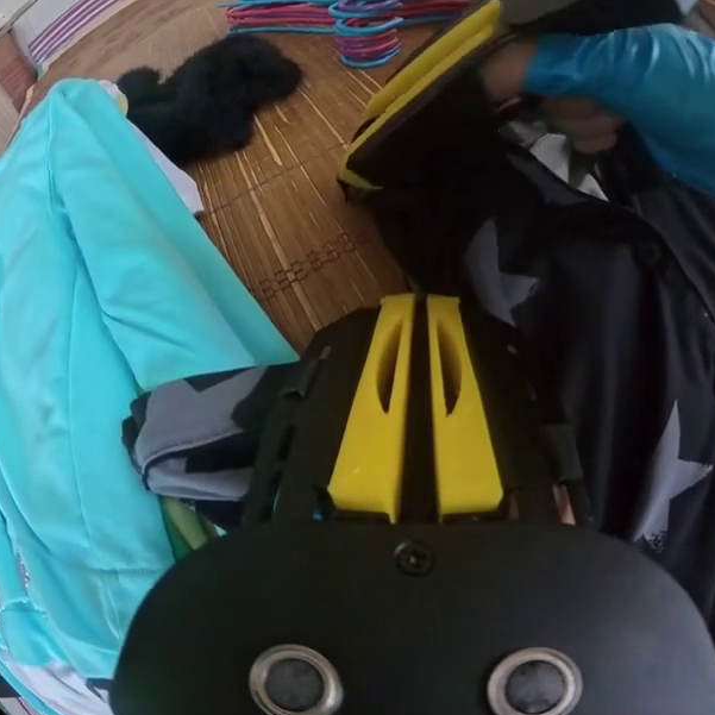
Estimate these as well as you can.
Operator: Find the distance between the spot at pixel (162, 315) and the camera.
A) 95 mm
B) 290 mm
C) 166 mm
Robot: C
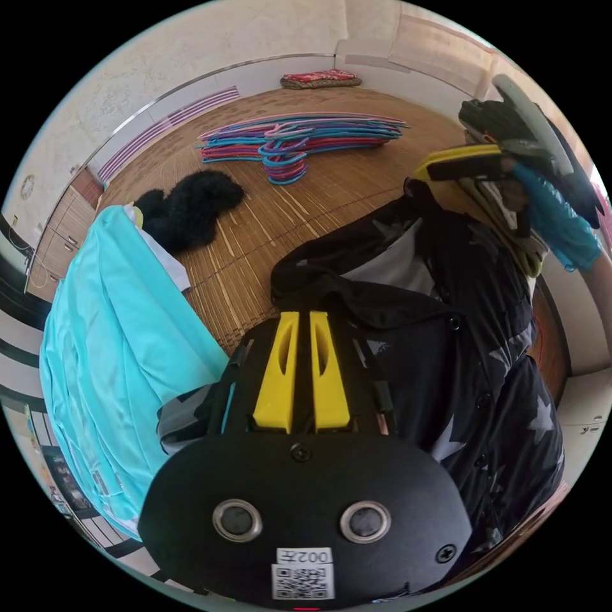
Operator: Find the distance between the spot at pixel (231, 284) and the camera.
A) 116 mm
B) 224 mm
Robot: B
